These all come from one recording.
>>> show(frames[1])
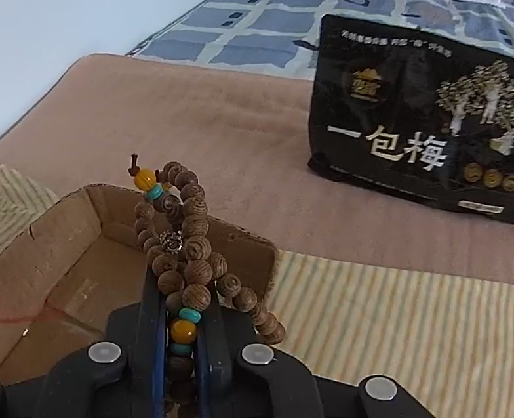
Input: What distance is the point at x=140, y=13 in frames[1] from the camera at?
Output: Approximately 66.4 centimetres.
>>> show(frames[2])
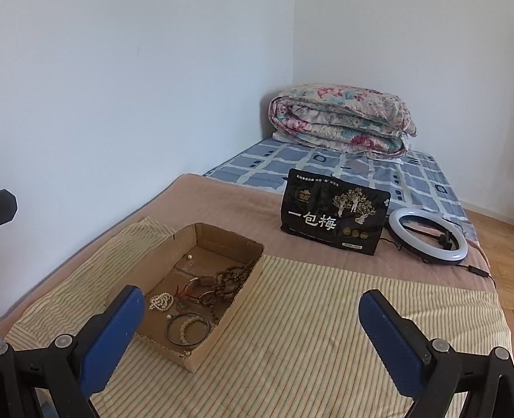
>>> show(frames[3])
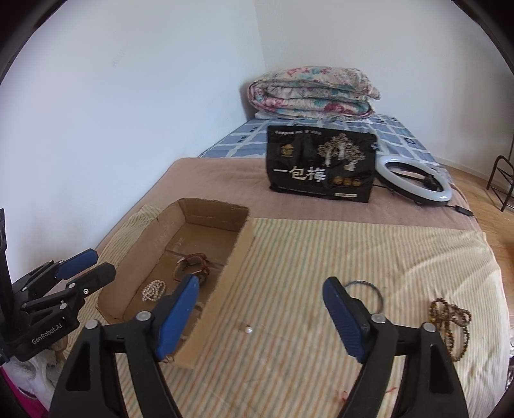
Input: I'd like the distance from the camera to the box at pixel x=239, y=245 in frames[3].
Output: 27.7 centimetres, roughly.
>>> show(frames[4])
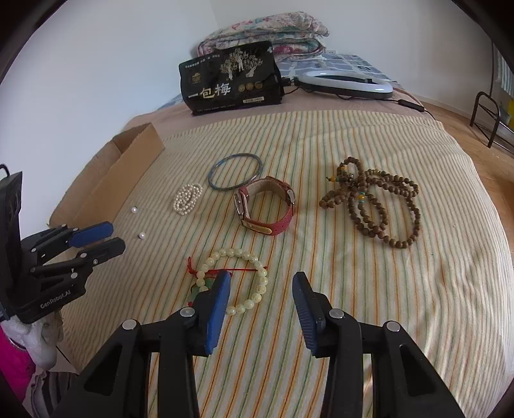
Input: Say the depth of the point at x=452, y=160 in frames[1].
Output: It's roughly 32.8 centimetres from the lens.
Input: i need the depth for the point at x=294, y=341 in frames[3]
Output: Depth: 21.2 centimetres.
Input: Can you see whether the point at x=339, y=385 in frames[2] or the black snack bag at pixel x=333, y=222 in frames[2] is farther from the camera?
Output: the black snack bag at pixel x=333, y=222 in frames[2]
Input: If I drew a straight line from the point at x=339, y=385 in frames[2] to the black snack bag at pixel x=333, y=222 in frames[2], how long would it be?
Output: They're about 34.7 centimetres apart.
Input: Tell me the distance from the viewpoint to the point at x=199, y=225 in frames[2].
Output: Depth: 52.1 centimetres.
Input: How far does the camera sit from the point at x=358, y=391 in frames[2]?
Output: Around 27.8 centimetres.
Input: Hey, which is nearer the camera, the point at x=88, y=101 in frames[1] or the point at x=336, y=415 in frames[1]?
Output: Closer: the point at x=336, y=415 in frames[1]
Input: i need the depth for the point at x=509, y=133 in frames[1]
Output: 29.9 centimetres from the camera.
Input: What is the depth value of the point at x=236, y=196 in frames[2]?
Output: Close to 75.5 centimetres.
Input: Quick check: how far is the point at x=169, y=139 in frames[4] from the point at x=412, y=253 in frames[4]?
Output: approx 45.6 centimetres
